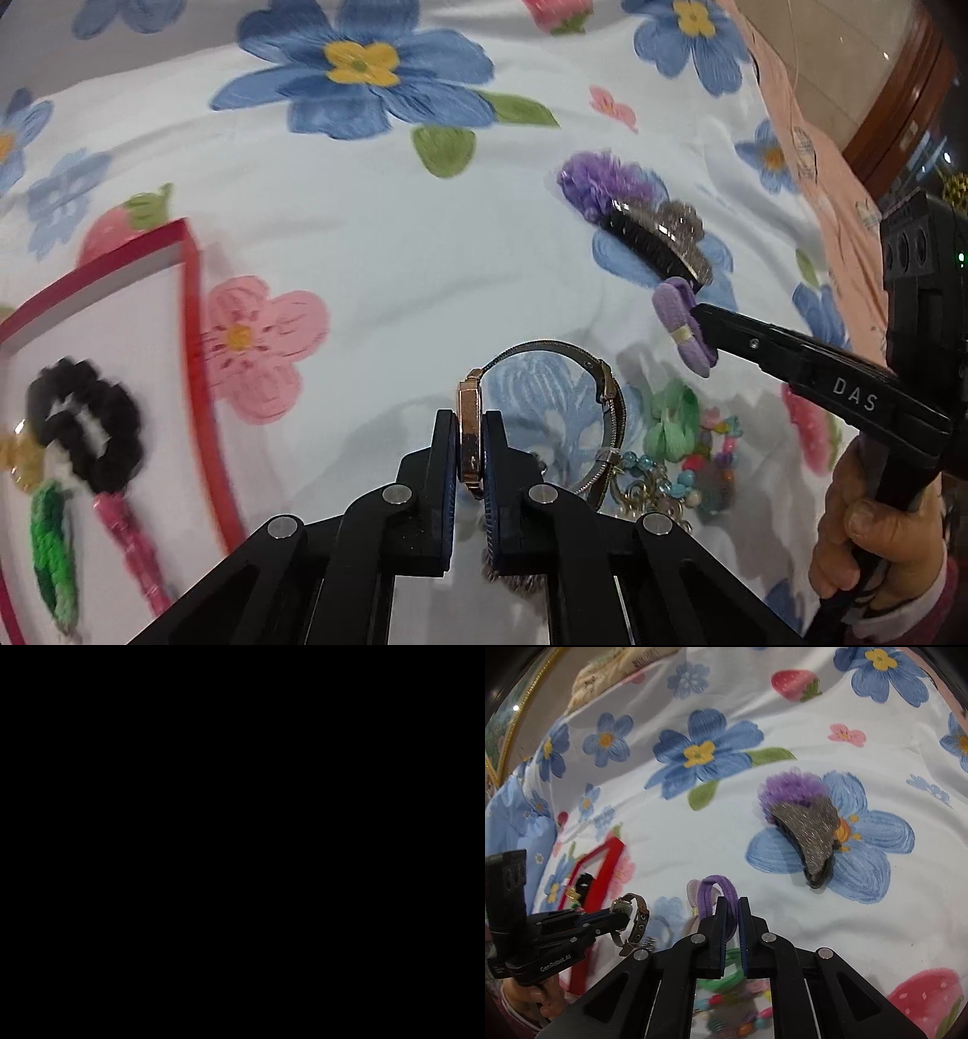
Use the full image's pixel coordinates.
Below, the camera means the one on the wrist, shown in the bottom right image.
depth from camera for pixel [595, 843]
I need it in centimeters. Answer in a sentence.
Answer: It's about 41.9 cm away.
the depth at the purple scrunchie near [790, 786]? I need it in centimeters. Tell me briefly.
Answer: Around 18.8 cm.
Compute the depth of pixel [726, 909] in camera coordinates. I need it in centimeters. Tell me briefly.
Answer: 10.5 cm or so.
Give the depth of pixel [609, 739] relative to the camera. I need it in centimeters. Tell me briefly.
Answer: Looks like 36.4 cm.
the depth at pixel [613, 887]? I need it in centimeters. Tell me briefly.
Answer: About 25.6 cm from the camera.
